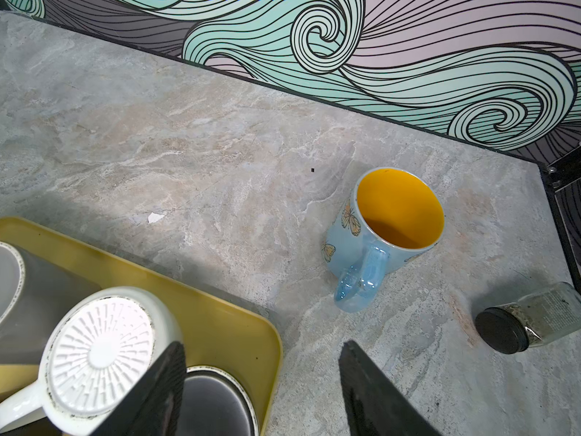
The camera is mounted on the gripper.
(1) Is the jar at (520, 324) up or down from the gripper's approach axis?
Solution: down
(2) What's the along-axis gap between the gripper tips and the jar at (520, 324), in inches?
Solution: 4in
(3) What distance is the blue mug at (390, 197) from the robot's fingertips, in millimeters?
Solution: 237mm
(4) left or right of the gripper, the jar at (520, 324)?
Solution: right
